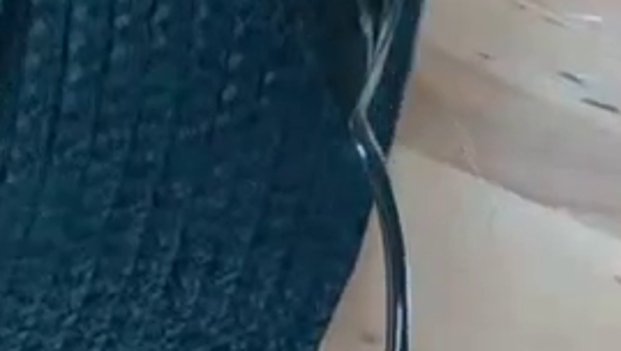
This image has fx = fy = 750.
What's the depth of the spot at 322,63 in this frame?
Options: 25 millimeters | 101 millimeters | 51 millimeters | 202 millimeters
Answer: 101 millimeters
Let me check the distance from the spot at 352,183 to the spot at 534,86.
Options: 21 millimeters | 14 millimeters | 10 millimeters | 31 millimeters
Answer: 31 millimeters
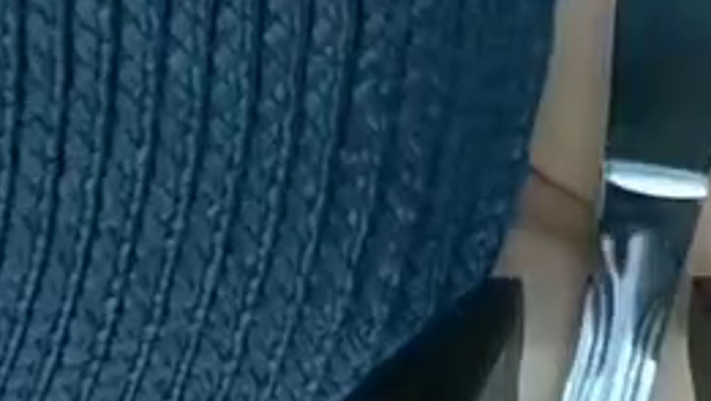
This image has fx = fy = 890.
What's the depth of the spot at 527,47 in this frame?
Options: 145 millimeters | 90 millimeters
Answer: 90 millimeters
Let me check the distance from the spot at 290,72 to the spot at 592,268.
Options: 40 millimeters | 180 millimeters | 85 millimeters
Answer: 40 millimeters
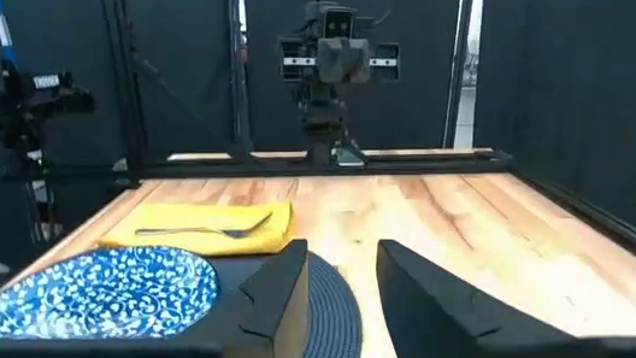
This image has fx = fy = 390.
What's the depth of the spot at 260,68 in this frame?
Options: 230 millimeters | 783 millimeters | 1446 millimeters | 424 millimeters
Answer: 1446 millimeters
Let me check the distance from the spot at 517,62 to the spot at 12,206.
Options: 1442 millimeters | 4091 millimeters | 2428 millimeters
Answer: 2428 millimeters
